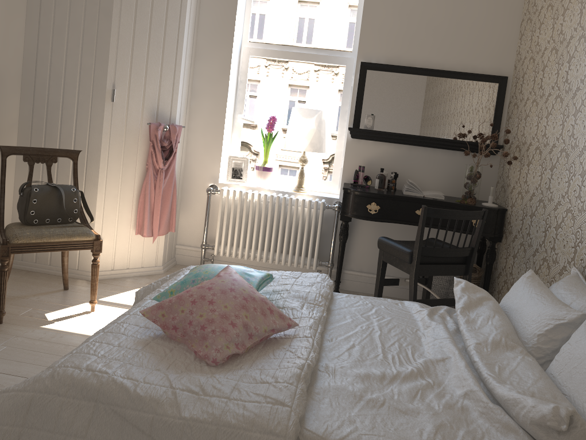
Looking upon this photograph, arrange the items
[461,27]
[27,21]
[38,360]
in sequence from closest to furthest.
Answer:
[38,360] → [27,21] → [461,27]

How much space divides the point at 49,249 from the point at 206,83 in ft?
5.69

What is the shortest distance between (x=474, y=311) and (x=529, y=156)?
1441 millimetres

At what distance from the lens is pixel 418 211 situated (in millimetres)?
3439

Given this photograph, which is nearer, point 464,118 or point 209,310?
point 209,310

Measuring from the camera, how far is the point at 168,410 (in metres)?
1.28

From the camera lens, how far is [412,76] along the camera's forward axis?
364 centimetres

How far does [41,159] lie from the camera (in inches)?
122

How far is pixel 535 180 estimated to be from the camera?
294 cm

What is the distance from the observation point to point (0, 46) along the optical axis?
310cm

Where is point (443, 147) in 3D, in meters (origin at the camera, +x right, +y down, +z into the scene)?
(1.10, -0.53, 3.68)

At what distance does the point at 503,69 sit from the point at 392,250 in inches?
65.0

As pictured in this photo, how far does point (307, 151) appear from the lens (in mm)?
4094

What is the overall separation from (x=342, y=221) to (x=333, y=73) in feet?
4.07

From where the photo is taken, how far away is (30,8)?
10.7ft

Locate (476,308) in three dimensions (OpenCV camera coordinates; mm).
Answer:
(736, 351, 2082)

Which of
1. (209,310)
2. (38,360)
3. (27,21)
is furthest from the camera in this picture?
(27,21)

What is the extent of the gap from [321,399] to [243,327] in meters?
0.31

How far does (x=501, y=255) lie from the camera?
3418 millimetres

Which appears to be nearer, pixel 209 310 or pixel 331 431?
pixel 331 431

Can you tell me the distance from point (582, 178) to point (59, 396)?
2.27 meters

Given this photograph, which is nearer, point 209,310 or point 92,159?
point 209,310

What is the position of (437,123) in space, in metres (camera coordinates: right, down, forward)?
(1.07, -0.71, 3.68)
